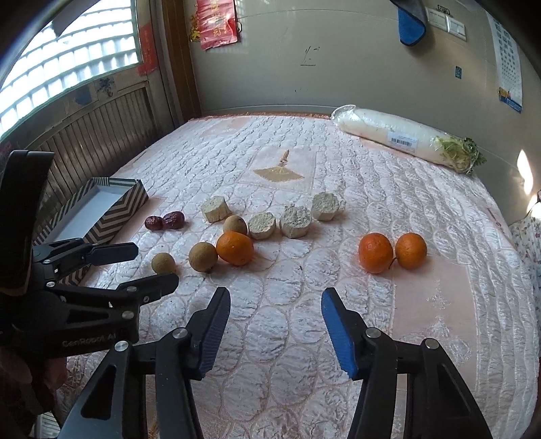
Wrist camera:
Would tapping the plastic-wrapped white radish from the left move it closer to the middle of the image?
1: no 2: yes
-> 1
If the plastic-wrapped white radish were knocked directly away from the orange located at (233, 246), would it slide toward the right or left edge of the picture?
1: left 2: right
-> 2
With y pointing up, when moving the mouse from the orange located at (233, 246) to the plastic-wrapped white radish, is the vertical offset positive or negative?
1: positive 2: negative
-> 1
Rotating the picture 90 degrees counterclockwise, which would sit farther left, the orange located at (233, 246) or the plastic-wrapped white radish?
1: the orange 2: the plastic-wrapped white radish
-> 2
